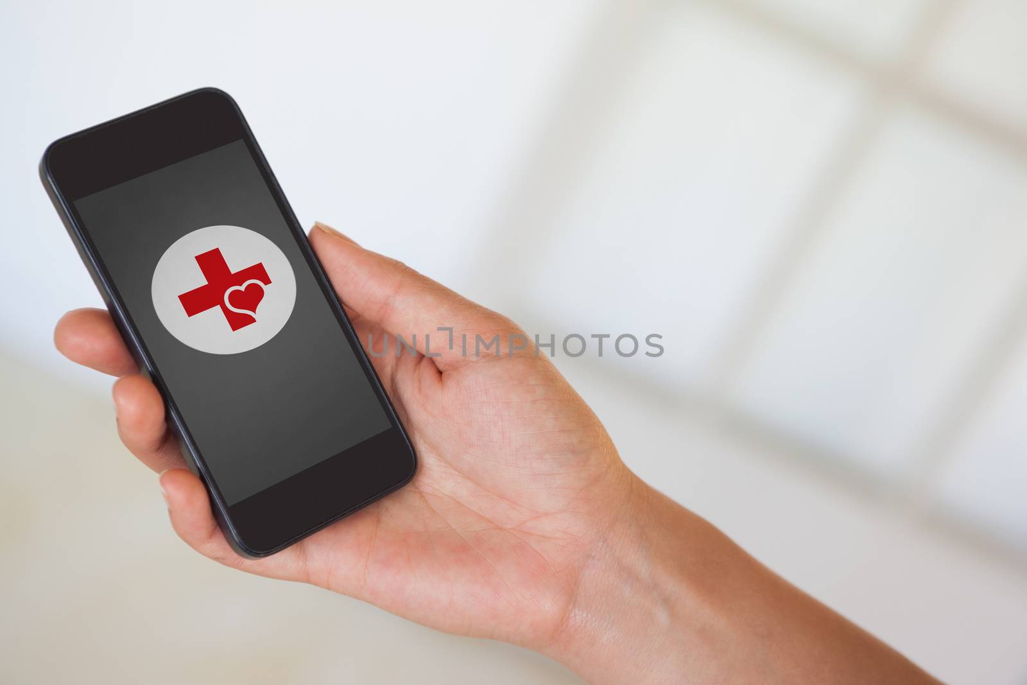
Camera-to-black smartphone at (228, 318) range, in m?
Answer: 0.314 m
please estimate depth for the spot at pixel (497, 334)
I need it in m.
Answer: 0.331 m
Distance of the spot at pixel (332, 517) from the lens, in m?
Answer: 0.314 m
